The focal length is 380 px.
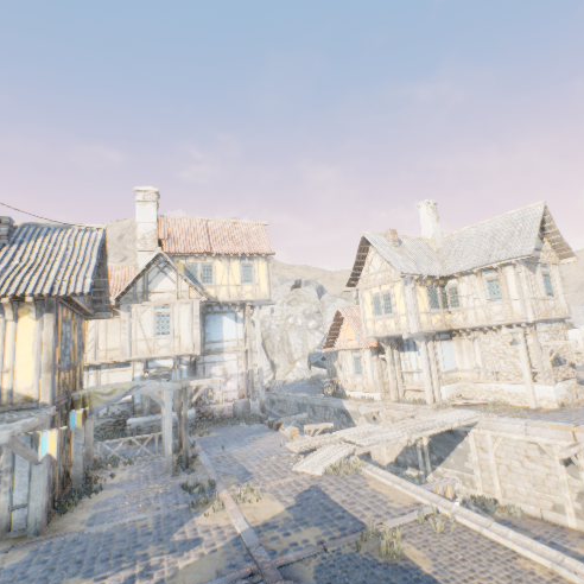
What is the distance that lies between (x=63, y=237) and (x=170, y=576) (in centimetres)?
1075

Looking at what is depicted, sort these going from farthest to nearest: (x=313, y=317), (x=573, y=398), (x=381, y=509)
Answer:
(x=313, y=317), (x=573, y=398), (x=381, y=509)

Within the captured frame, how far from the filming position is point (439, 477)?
18.4 meters

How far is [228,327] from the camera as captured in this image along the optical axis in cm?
2429

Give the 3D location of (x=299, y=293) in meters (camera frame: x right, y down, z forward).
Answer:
(1.58, 0.16, 67.27)

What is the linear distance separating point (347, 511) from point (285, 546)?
74.1 inches

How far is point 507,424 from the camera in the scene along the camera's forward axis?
50.0 ft

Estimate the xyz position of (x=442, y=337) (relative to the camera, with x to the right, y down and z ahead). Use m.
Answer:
(8.69, 2.60, 21.45)

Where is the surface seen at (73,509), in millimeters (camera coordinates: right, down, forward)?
(-5990, 5973, 11490)

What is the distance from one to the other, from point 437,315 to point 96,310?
16805mm

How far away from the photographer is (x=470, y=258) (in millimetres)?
20210

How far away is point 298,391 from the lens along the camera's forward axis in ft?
112

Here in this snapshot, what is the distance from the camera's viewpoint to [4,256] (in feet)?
39.0

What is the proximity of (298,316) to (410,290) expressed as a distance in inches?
1638

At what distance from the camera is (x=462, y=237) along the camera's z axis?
22057 mm

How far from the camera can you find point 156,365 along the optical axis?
2191 centimetres

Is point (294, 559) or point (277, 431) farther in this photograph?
point (277, 431)

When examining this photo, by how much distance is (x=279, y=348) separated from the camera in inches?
2387

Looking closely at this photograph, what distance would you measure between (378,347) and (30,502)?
742 inches

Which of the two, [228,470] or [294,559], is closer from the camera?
[294,559]

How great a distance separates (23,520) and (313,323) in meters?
49.8

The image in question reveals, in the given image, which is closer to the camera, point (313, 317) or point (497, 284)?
point (497, 284)

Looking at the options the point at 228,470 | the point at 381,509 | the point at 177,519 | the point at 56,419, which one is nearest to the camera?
the point at 381,509
